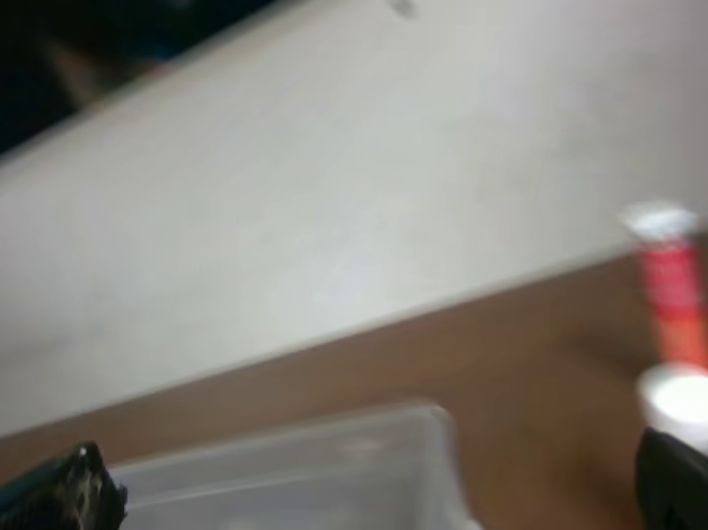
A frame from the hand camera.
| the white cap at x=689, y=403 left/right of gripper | Right. |
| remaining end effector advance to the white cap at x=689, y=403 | 3.6 inches. |
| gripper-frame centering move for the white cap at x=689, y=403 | Right by 5.3 inches and down by 2.2 inches. |
